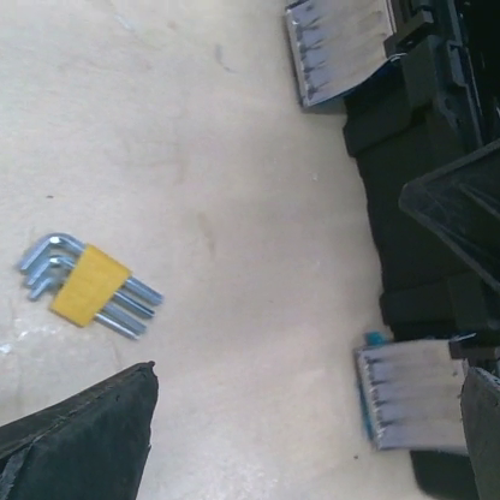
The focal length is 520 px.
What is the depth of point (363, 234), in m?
0.36
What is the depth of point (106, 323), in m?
0.24
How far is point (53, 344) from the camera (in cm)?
22.9
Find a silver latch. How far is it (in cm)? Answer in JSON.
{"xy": [408, 404], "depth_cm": 31.7}
